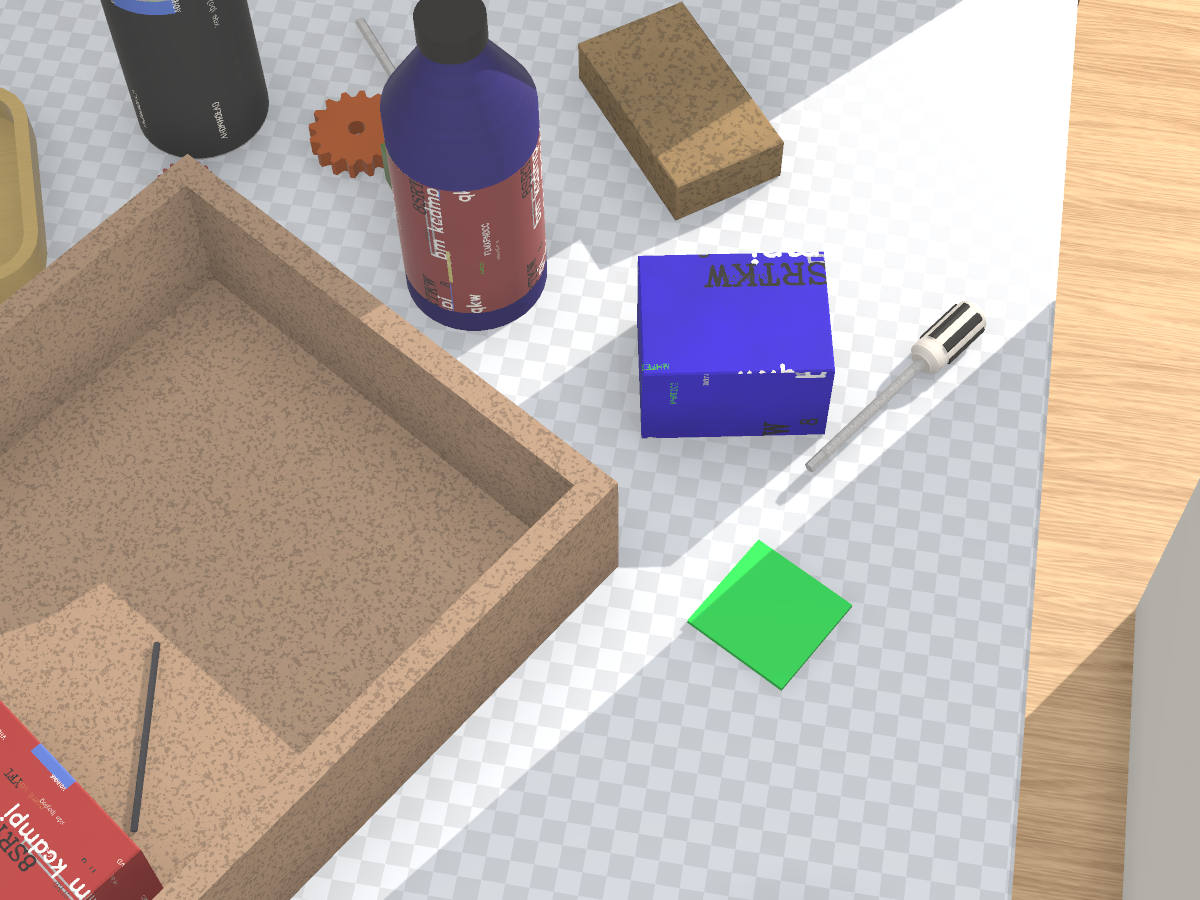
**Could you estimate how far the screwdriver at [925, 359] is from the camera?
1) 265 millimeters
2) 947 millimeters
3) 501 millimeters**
2) 947 millimeters

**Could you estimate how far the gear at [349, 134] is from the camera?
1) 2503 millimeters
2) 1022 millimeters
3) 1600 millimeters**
2) 1022 millimeters

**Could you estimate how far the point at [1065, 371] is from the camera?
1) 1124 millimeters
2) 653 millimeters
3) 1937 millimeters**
3) 1937 millimeters

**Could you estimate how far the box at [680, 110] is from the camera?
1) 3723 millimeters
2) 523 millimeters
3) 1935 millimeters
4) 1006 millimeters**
4) 1006 millimeters

